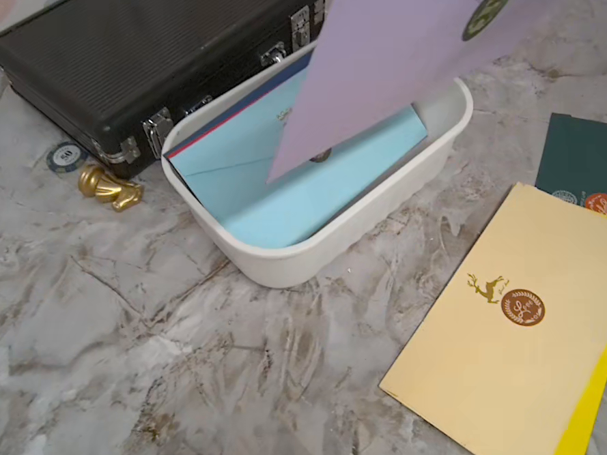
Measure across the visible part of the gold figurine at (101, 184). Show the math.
True span ≈ 5.6 cm
Edge pixels: (79, 174), (138, 203)
Span in pixels = √((138 - 79)² + (203 - 174)²) = 66 px
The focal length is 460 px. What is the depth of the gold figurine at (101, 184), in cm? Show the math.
Depth = focal length × true span / span in pixels = 460 × 5.6 / 66 = 39.0 cm
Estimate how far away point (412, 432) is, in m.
0.304
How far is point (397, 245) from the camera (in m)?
0.379
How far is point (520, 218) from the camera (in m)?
0.385
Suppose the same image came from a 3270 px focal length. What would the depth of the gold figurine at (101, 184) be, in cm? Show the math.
Depth = focal length × true span / span in pixels = 3270 × 5.6 / 66 = 277.5 cm
